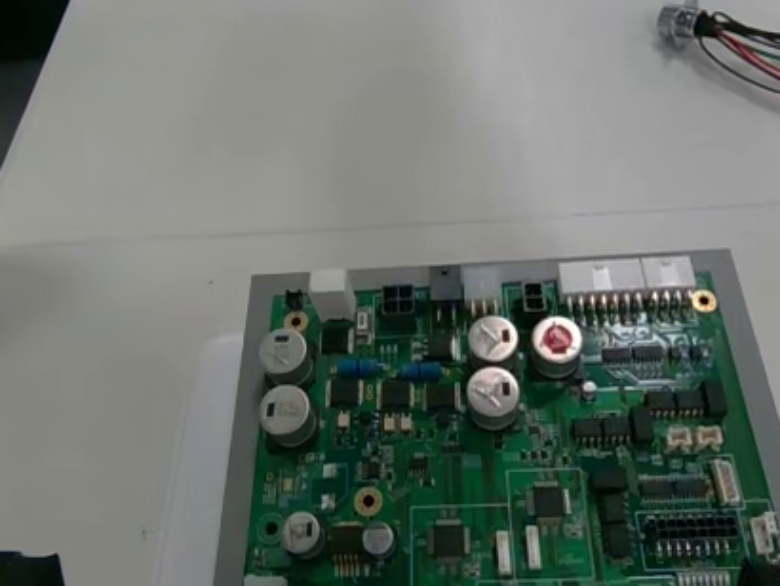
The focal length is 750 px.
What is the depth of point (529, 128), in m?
0.532
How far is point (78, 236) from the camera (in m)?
0.509
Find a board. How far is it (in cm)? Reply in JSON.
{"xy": [619, 522], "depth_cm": 24.0}
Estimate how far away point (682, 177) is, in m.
0.492
